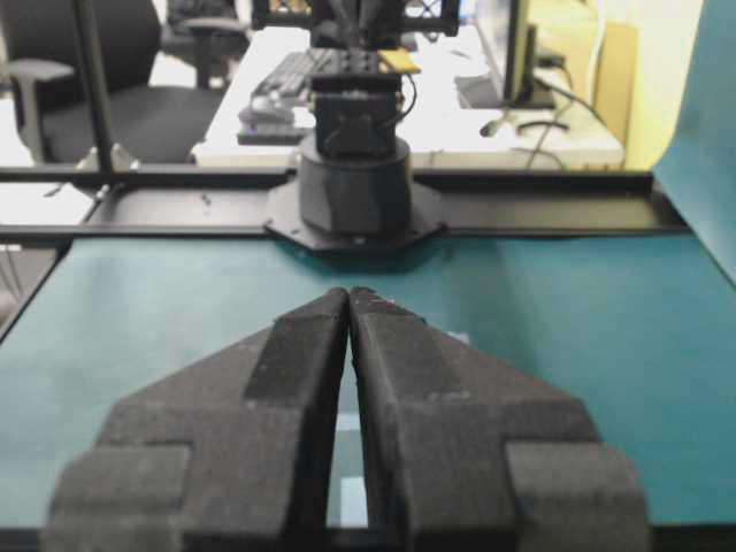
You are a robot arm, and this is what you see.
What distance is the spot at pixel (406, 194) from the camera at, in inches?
26.7
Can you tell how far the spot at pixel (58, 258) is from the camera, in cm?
67.8
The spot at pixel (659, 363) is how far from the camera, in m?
0.546
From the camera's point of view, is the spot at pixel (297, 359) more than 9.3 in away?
No
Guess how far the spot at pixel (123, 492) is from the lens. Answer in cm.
7.8
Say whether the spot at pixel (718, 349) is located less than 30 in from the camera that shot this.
Yes
